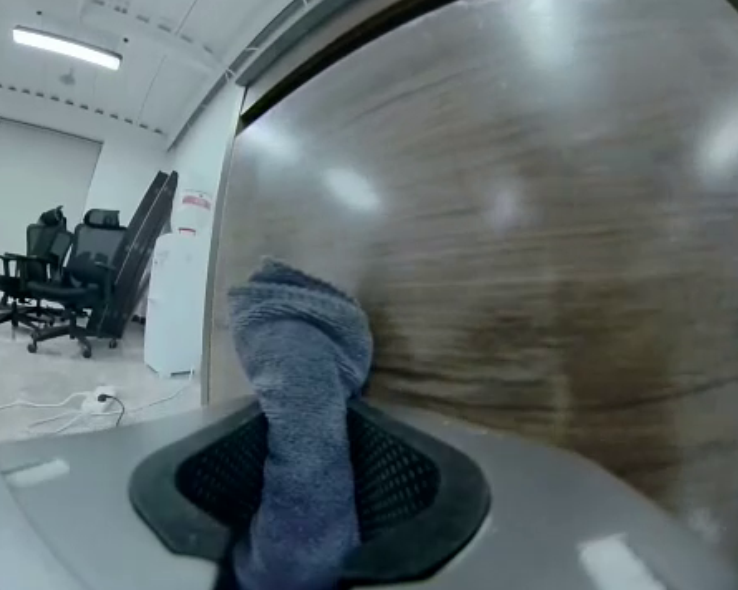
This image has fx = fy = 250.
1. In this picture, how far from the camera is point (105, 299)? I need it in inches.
44.5 inches
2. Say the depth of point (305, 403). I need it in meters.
0.082 meters
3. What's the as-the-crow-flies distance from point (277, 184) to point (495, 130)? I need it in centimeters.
12.7 centimeters
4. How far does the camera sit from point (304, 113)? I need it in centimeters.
13.9 centimeters
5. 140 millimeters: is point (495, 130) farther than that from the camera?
no
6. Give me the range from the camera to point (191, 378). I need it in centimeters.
113.6 centimeters
